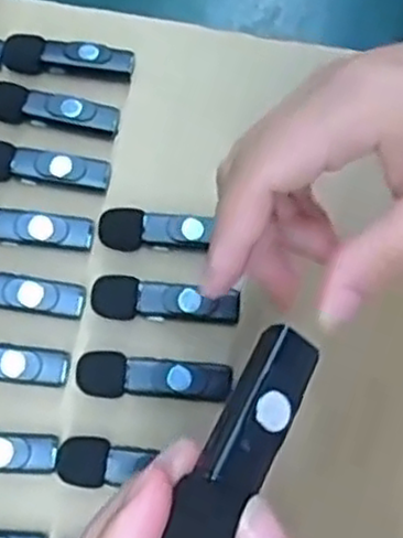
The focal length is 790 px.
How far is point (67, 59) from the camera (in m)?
0.39
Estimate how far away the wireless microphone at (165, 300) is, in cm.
34.1
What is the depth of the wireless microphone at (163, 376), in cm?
33.5
